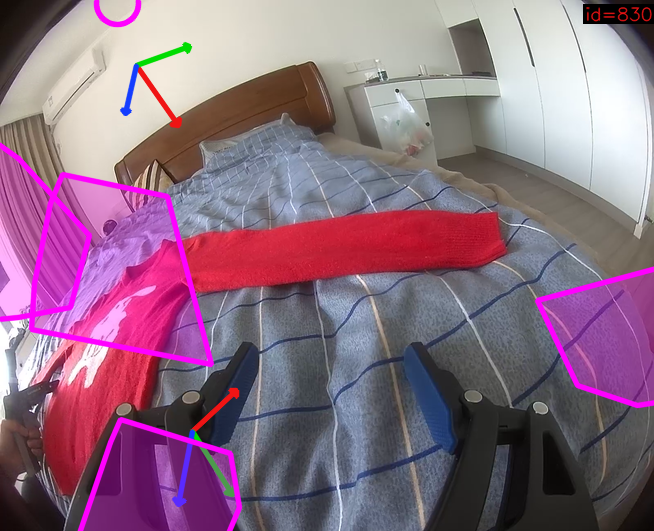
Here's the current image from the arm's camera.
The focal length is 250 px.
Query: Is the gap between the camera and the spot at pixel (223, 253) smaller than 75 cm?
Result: yes
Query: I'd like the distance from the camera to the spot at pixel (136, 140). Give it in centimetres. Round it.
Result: 133
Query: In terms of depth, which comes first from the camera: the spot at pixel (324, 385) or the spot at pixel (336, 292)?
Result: spot at pixel (324, 385)
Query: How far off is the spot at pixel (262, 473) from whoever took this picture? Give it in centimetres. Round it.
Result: 10
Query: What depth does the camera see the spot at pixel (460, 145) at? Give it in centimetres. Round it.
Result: 187
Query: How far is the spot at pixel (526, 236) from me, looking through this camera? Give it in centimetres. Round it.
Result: 14
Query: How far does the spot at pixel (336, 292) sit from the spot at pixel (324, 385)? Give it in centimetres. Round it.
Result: 7
